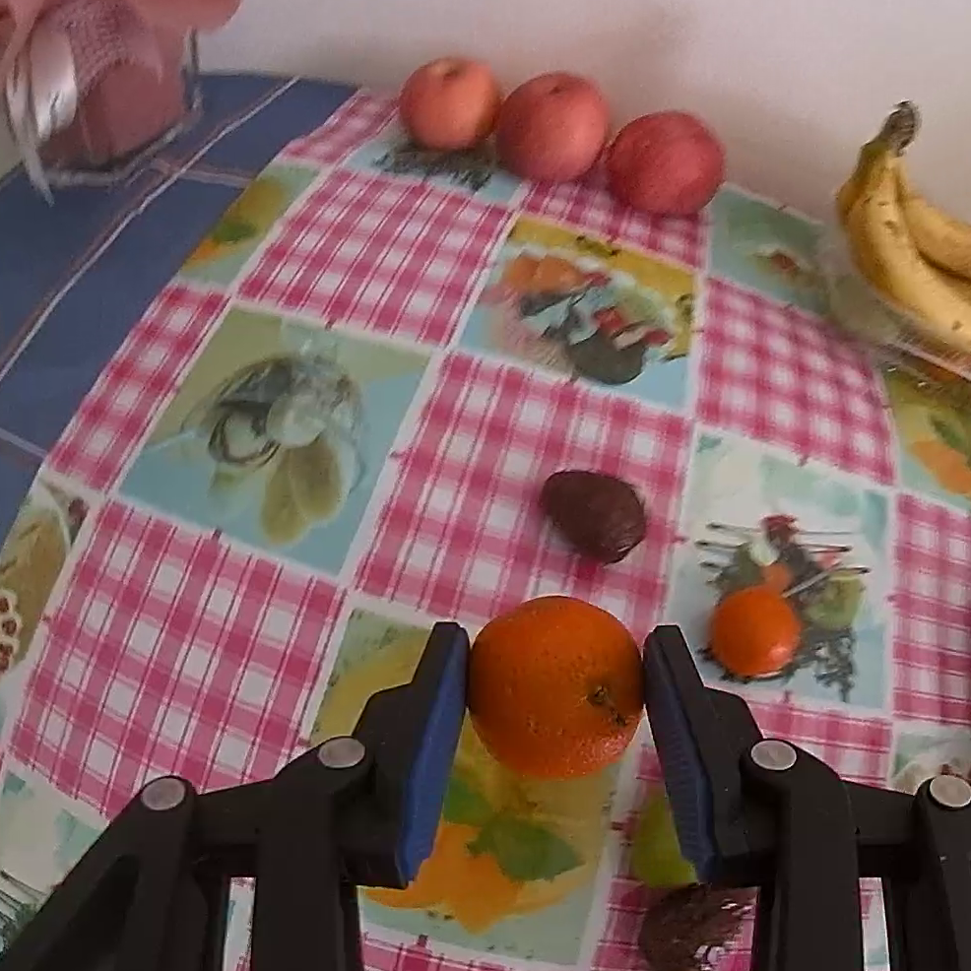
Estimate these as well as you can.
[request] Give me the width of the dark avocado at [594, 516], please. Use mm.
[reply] 43 millimetres
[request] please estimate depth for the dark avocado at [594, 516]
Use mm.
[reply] 232 millimetres
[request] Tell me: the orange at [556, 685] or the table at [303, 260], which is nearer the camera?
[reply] the orange
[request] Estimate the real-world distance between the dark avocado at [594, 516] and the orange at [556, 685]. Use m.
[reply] 0.126 metres
